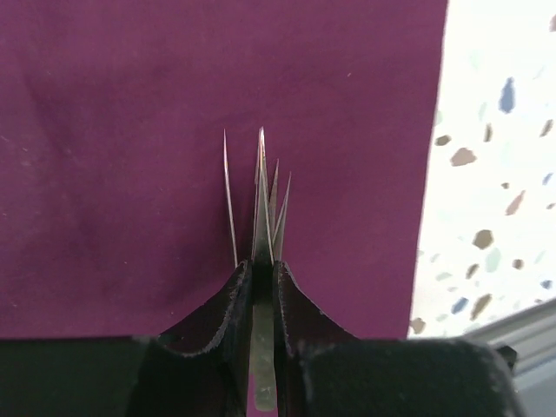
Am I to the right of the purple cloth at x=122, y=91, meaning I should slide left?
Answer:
Yes.
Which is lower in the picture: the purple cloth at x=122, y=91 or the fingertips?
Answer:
The fingertips.
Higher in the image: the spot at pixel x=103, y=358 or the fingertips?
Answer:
The fingertips.
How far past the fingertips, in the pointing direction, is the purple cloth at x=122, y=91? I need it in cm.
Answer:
3.8 cm.
